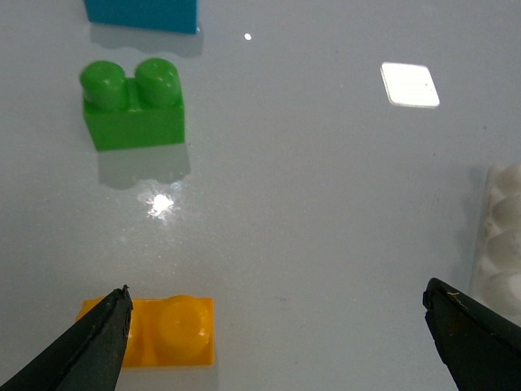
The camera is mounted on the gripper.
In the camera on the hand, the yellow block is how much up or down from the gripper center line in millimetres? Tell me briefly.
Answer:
59 millimetres down in the wrist view.
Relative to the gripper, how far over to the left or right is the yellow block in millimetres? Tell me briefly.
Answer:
37 millimetres left, approximately.
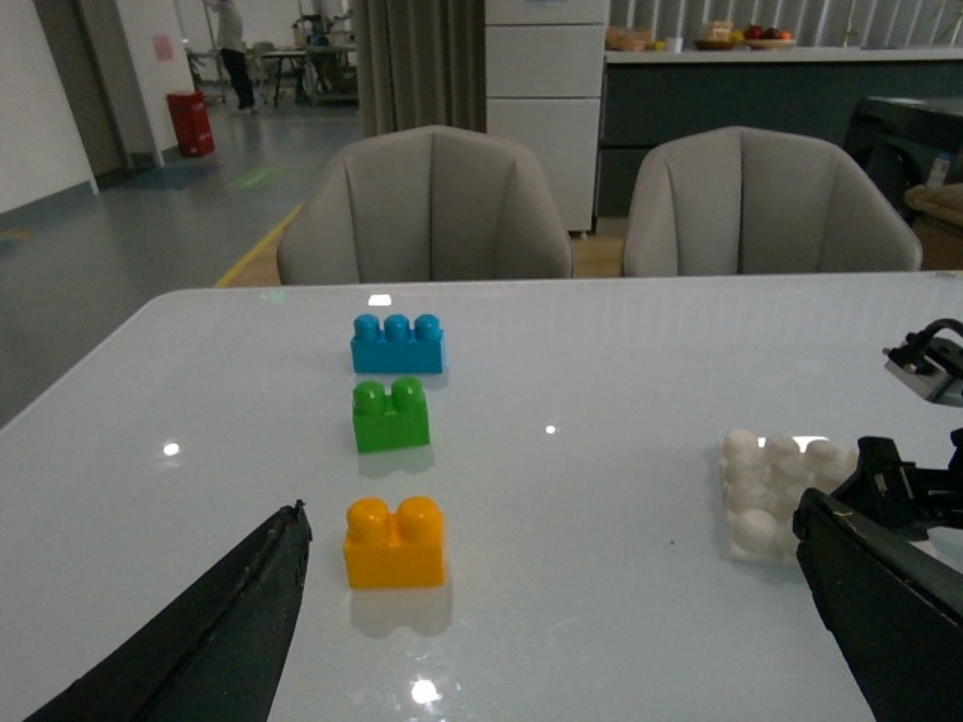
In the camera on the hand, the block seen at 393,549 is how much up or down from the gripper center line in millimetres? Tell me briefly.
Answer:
218 millimetres down in the wrist view.
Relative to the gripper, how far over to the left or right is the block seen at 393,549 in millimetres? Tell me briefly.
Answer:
64 millimetres left, approximately.
